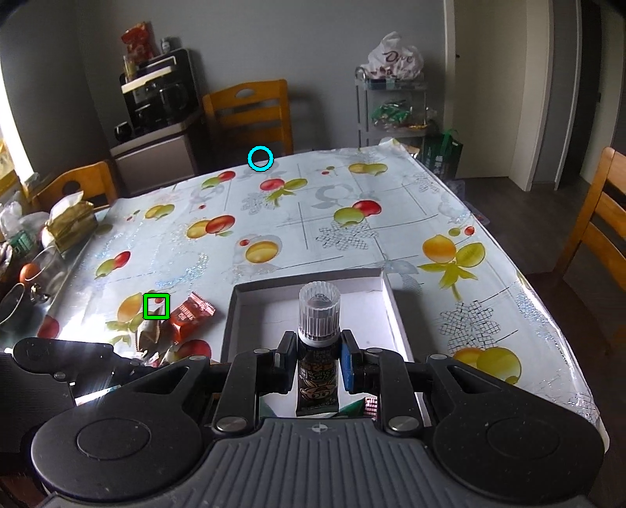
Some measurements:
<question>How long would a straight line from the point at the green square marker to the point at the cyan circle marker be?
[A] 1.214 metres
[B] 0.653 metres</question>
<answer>A</answer>
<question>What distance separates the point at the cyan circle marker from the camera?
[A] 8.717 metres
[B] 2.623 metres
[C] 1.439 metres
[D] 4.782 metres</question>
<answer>C</answer>
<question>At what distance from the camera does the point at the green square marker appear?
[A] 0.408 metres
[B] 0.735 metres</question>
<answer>A</answer>
